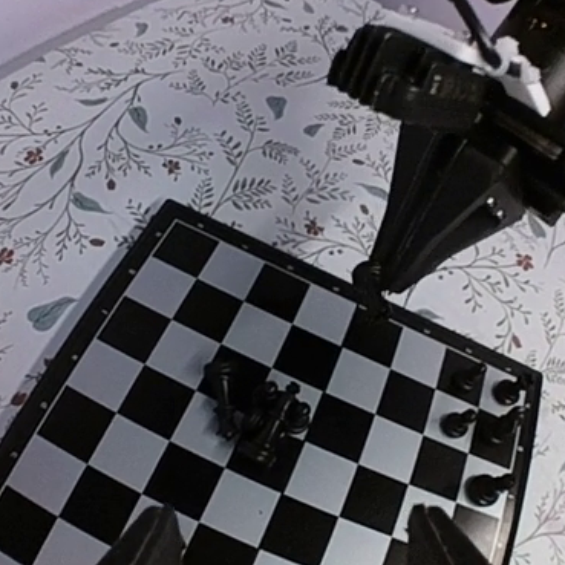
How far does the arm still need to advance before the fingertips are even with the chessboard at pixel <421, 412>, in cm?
16.6 cm
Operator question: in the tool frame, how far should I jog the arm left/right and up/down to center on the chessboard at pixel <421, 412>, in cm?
Right by 7.5 cm, down by 11.6 cm
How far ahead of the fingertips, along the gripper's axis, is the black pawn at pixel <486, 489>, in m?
0.122 m
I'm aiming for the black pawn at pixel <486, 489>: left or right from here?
Right
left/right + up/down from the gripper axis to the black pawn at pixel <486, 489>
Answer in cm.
Right by 10.8 cm, down by 13.9 cm
